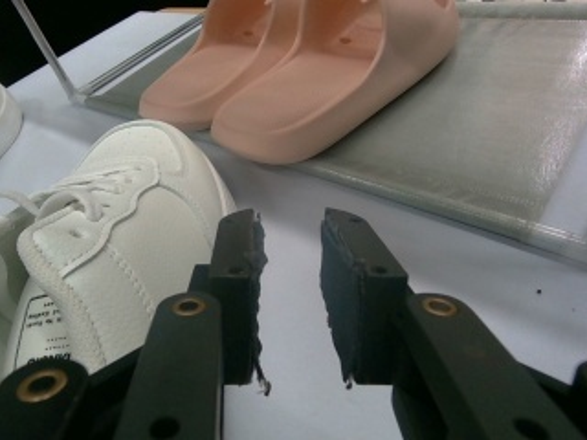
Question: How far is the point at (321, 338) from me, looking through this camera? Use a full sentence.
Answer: The distance from the camera to the point at (321, 338) comes out to 193 millimetres.

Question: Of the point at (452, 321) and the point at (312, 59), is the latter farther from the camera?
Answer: Yes

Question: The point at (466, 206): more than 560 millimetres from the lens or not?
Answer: No

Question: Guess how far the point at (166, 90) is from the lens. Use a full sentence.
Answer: From the viewpoint of this photo, the point at (166, 90) is 319 millimetres away.

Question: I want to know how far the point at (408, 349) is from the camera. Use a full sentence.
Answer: The distance from the camera to the point at (408, 349) is 73 millimetres.

